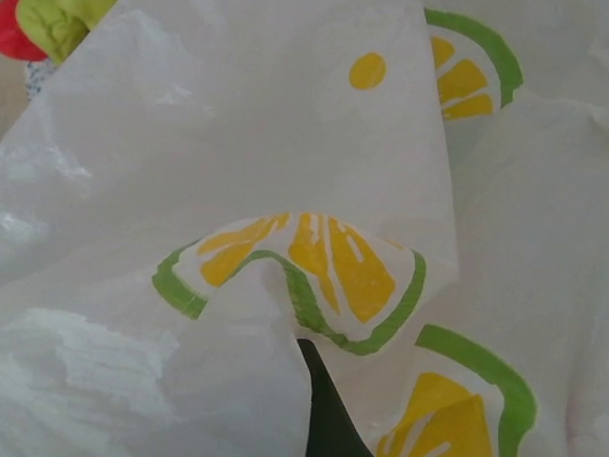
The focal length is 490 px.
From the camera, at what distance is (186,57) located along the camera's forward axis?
0.20 m

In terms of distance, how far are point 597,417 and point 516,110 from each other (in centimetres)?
11.8

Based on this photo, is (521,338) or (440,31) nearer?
(521,338)

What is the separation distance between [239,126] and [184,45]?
40mm

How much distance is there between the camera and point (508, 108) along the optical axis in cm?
20.5

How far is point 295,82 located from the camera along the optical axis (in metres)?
0.20

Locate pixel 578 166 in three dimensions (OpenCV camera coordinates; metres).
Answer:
(0.105, -0.024, 0.191)

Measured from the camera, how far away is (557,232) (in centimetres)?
19.0

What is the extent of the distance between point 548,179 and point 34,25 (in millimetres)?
376

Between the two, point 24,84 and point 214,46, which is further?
point 24,84

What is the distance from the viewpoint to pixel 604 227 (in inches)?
7.21

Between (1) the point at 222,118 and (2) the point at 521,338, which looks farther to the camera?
(1) the point at 222,118

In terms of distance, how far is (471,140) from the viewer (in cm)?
20.8

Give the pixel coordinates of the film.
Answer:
(262,128)

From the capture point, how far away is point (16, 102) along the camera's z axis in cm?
55.0

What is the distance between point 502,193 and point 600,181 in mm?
34

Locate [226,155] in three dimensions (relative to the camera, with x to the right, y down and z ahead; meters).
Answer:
(-0.033, -0.031, 0.205)

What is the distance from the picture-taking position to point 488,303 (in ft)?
0.61
